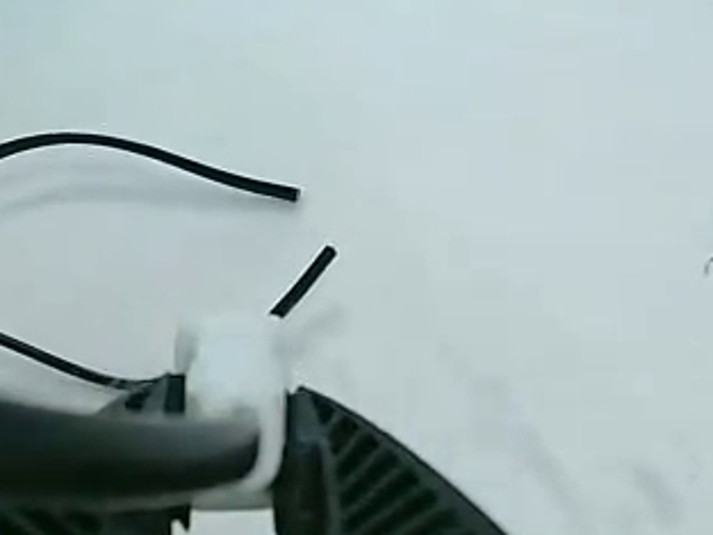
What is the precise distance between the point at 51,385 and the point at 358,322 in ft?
0.307

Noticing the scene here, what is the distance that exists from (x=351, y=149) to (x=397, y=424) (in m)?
0.094

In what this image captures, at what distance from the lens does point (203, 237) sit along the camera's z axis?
1.018ft

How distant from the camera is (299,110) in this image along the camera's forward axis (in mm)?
329

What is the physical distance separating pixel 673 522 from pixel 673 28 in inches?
5.80

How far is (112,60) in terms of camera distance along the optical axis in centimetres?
36.9

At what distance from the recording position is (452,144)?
304 mm

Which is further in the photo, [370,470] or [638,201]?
[638,201]

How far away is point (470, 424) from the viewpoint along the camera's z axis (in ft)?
0.829

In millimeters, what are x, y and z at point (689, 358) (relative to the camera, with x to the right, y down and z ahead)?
(77, 21, 248)

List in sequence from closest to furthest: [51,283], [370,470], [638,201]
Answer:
[370,470] < [638,201] < [51,283]

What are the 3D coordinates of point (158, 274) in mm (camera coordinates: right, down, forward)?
(-60, 2, 307)

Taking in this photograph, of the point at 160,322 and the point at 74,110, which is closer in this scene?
the point at 160,322

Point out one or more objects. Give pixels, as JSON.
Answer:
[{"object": "small white two-prong plug", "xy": [226, 363]}]

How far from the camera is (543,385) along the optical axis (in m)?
0.254

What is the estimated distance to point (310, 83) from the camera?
1.097ft

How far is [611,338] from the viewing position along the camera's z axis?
257mm

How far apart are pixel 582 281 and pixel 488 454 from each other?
5.3 centimetres
